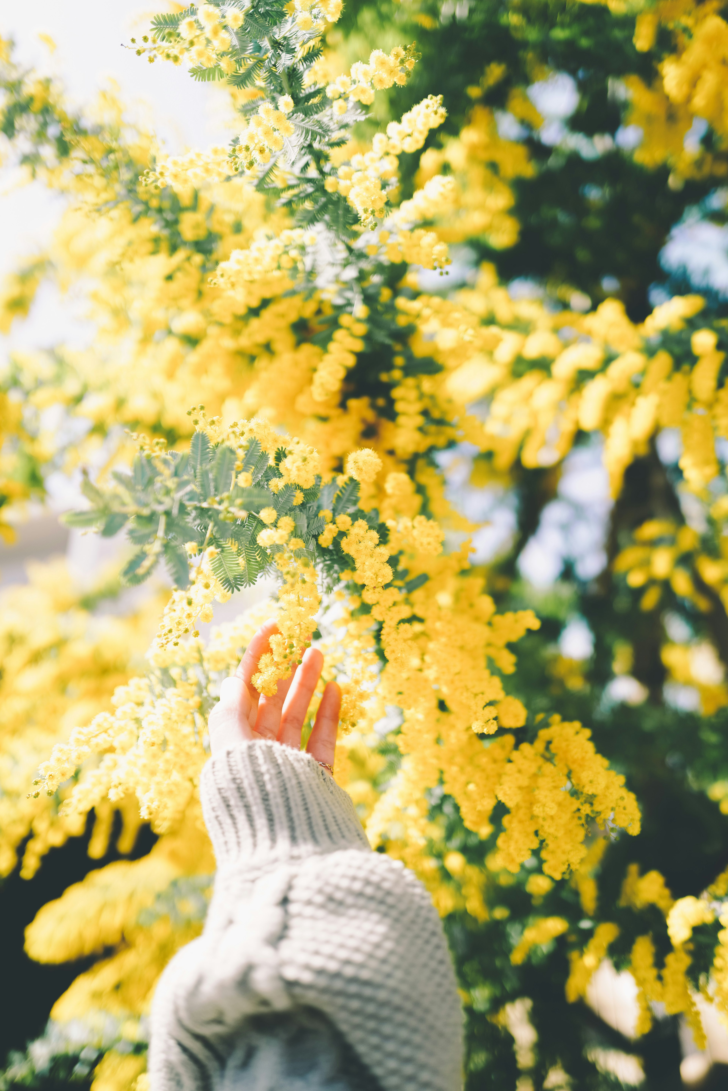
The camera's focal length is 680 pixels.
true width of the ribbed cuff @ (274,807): 10.5cm
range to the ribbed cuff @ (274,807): 41.4cm
